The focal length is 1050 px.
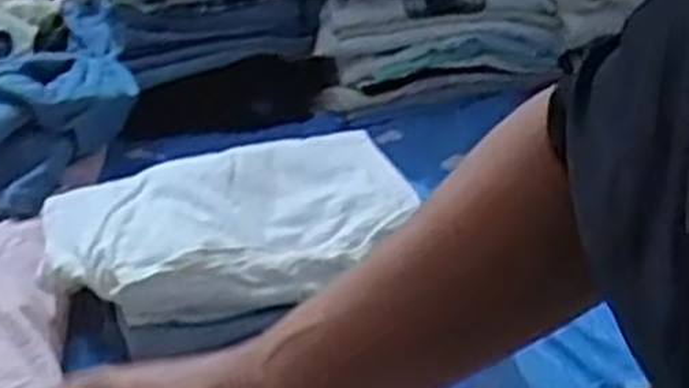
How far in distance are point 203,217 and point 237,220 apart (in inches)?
1.19

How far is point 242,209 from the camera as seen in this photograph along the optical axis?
89.9cm

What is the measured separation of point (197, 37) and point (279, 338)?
0.833 metres

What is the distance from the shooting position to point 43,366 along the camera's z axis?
77.4 centimetres

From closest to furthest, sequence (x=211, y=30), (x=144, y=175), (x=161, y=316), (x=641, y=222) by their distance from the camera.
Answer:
1. (x=641, y=222)
2. (x=161, y=316)
3. (x=144, y=175)
4. (x=211, y=30)

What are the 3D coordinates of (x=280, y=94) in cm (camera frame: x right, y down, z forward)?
(-7.5, -11.6, 122.4)

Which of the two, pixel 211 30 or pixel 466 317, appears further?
pixel 211 30

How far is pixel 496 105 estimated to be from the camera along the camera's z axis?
125.7 cm

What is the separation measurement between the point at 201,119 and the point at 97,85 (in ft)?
0.483

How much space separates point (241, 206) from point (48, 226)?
0.168 m

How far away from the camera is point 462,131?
1.249 m

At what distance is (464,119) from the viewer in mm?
1246

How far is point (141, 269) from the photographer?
78.1 cm

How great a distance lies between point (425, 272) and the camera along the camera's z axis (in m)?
0.427

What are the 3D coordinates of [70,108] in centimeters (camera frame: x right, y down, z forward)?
(-27.2, -8.5, 102.5)

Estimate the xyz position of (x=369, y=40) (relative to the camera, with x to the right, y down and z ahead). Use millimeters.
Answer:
(29, -176, 1198)

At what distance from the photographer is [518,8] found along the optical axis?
47.64 inches

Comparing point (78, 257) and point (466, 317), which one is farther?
point (78, 257)

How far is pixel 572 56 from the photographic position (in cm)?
124.9

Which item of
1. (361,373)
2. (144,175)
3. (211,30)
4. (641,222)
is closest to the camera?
(641,222)

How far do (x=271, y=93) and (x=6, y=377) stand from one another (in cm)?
54.6

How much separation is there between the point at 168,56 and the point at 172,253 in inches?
17.58

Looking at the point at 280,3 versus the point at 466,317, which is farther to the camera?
the point at 280,3
